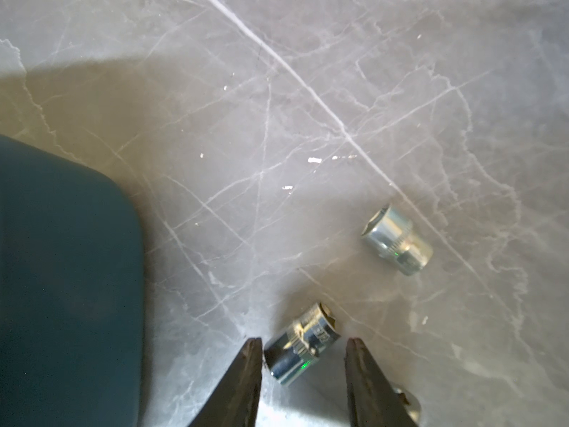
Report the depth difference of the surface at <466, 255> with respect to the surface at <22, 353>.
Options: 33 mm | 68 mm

33 mm

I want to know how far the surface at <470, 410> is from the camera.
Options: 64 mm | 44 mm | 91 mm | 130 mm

91 mm

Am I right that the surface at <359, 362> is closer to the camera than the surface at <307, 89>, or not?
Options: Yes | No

Yes

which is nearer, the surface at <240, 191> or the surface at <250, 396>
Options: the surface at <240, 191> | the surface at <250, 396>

the surface at <250, 396>

